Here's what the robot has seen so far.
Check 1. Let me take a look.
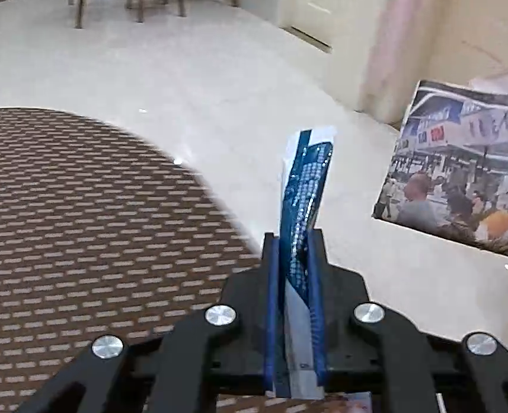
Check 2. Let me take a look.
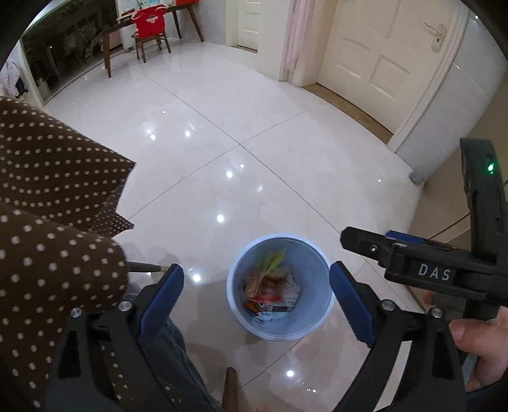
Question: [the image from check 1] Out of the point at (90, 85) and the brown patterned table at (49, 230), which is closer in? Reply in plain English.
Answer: Should be the brown patterned table at (49, 230).

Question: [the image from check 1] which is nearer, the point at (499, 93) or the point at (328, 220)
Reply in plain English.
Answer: Closer: the point at (499, 93)

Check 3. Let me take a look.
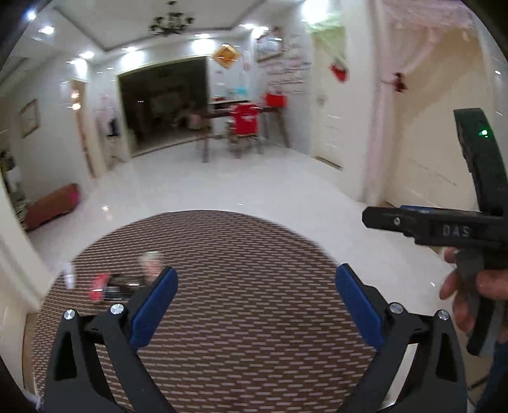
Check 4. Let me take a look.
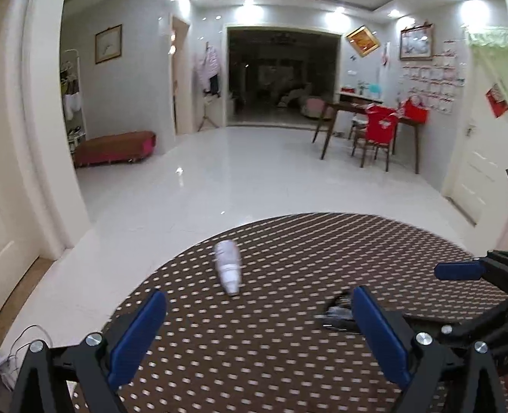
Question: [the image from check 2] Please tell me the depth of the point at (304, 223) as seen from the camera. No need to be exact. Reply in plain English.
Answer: Its depth is about 77 centimeters.

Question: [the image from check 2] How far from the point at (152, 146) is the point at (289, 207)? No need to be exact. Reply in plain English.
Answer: About 80 centimeters.

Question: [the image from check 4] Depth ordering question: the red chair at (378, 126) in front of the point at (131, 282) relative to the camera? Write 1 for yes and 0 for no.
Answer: 0

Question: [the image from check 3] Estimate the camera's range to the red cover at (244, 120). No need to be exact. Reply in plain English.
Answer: Around 268 centimeters.

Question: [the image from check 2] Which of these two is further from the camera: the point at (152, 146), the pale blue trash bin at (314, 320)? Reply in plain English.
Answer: That would be the point at (152, 146).

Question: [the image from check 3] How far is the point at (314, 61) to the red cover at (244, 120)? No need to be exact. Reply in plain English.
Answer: About 140 centimeters apart.

